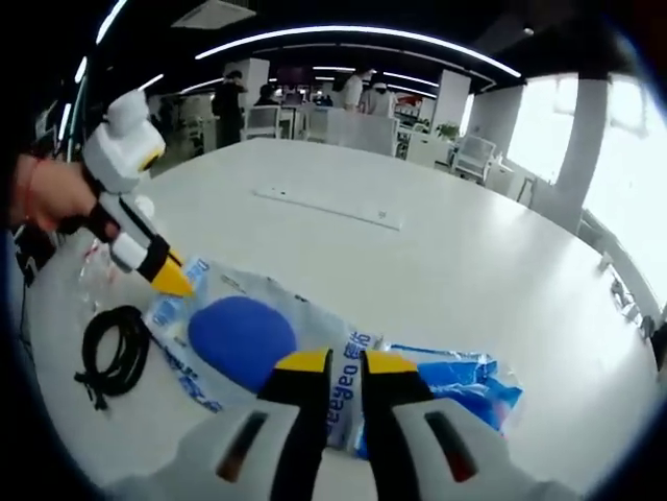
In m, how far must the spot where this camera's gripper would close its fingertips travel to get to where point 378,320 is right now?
0.090

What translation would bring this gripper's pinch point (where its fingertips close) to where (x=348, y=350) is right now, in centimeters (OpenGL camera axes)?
(-0.7, -1.9, -3.1)

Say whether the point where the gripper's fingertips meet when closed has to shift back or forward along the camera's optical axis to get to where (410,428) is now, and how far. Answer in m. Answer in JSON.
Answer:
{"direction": "back", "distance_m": 0.081}

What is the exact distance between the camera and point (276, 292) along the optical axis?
202mm

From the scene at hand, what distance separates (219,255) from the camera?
256 mm

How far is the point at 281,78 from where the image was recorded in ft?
8.340

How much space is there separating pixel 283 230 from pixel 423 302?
21.8 cm

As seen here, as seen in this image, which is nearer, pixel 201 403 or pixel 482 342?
pixel 201 403

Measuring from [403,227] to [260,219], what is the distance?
24.3 cm

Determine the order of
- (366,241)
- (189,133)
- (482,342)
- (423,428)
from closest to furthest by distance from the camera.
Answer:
(423,428), (482,342), (366,241), (189,133)

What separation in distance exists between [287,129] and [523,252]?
356.5 centimetres

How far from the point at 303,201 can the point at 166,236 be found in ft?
0.845

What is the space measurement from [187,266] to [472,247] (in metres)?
0.435

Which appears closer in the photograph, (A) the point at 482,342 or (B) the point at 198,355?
(B) the point at 198,355

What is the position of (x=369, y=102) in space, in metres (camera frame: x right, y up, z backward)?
(0.310, 1.749, -2.087)

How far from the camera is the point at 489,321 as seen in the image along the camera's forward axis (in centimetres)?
22.0

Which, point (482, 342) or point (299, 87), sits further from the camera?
point (299, 87)

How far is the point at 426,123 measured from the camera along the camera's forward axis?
4.434 metres

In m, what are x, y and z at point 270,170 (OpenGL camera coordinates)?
(-0.192, 0.222, -0.531)

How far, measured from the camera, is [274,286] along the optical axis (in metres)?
0.207

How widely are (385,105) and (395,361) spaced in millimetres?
2612

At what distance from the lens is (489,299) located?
0.252 m

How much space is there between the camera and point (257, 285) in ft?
0.674

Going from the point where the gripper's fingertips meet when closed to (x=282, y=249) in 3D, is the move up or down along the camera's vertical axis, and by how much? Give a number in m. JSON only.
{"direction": "up", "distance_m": 0.061}

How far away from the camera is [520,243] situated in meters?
0.409

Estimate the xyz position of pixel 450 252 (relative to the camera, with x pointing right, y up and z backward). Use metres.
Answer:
(0.178, 0.003, -0.330)

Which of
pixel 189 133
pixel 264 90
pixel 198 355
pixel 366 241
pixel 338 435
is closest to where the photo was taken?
pixel 338 435
